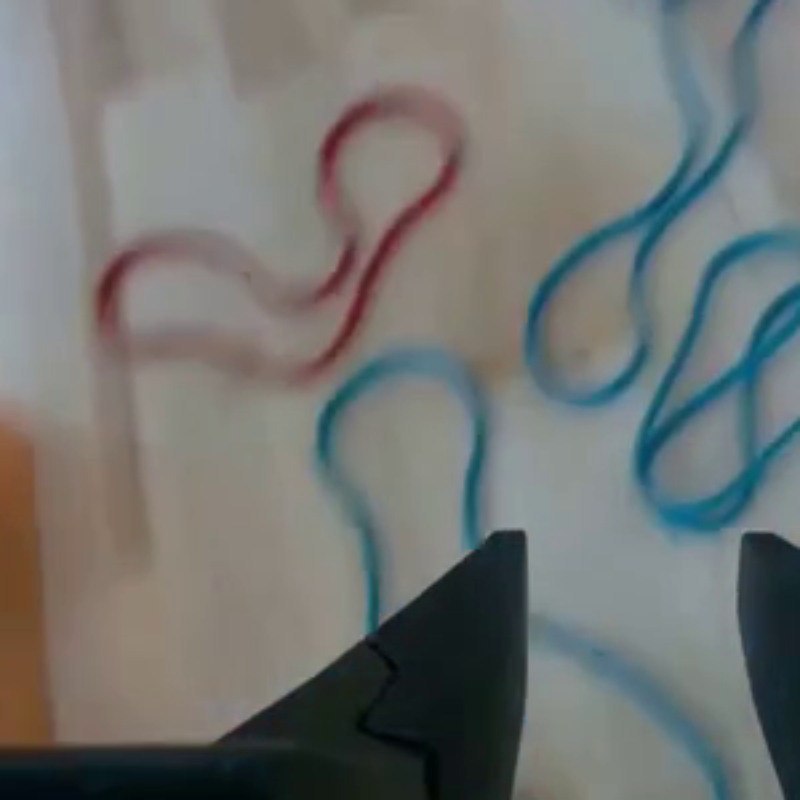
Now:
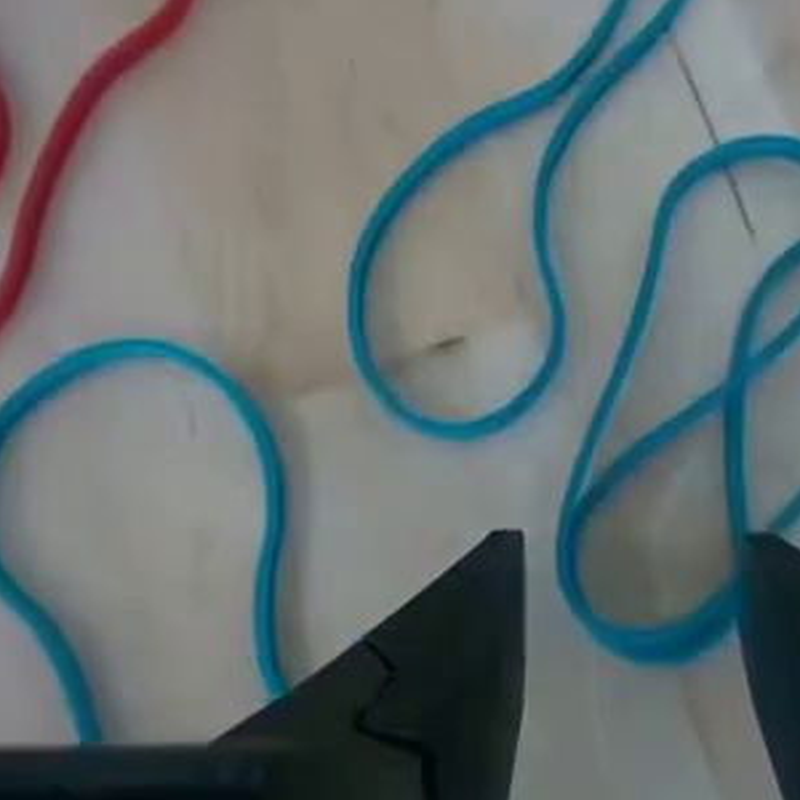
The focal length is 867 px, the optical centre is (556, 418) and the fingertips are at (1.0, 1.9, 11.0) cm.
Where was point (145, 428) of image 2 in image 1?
[412, 400]
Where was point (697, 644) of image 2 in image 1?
[722, 520]
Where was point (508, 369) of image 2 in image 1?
[608, 368]
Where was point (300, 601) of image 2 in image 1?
[488, 497]
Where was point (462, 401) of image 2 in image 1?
[584, 385]
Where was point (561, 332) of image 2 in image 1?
[645, 344]
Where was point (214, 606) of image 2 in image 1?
[442, 500]
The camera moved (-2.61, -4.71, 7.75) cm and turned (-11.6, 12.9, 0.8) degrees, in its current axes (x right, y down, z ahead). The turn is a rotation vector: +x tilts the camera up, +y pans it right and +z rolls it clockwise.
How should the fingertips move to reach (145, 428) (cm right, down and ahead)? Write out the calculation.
In image 1: (412, 400)
Lens distortion: small
Corrected for the turn = (412, 400) rotated by (11.6, -12.9, -0.8) degrees = (191, 217)
Disparity in y = 217 - 428 = -211 px
Pixels from centre = 217 - 418 = -201 px
Depth = (focal length * move down - pixels from centre * move ahead) / disparity = (867 * (-4.71) - (-201) * 7.75) / (-211) = (-4083.57 - (-1557.75)) / (-211) = -2525.82 / (-211) = 12.0 cm
Right of the camera = (x - centre x) * depth / focal length = (145 - 556) * 12.0 / 867 = -5.7 cm
Down from the camera = (y - centre y) * depth / focal length = (428 - 418) * 12.0 / 867 = 0.1 cm
Offset = (right, down, depth) - fingertips = (-5.7, 0.1, 12.0) - (1.0, 1.9, 11.0) = (-6.7, -1.8, 1.0) cm
Between the fingers? no
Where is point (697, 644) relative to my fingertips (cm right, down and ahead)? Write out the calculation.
In image 1: (722, 520)
Lens distortion: small
Corrected for the turn = (722, 520) rotated by (11.6, -12.9, -0.8) degrees = (524, 342)
Disparity in y = 342 - 644 = -302 px
Pixels from centre = 342 - 418 = -76 px
Depth = (focal length * move down - pixels from centre * move ahead) / disparity = (867 * (-4.71) - (-76) * 7.75) / (-302) = (-4083.57 - (-589)) / (-302) = -3494.57 / (-302) = 11.6 cm
Right of the camera = (x - centre x) * depth / focal length = (697 - 556) * 11.6 / 867 = 1.9 cm
Down from the camera = (y - centre y) * depth / focal length = (644 - 418) * 11.6 / 867 = 3.0 cm
Offset = (right, down, depth) - fingertips = (1.9, 3.0, 11.6) - (1.0, 1.9, 11.0) = (0.9, 1.1, 0.6) cm
Between the fingers? maybe
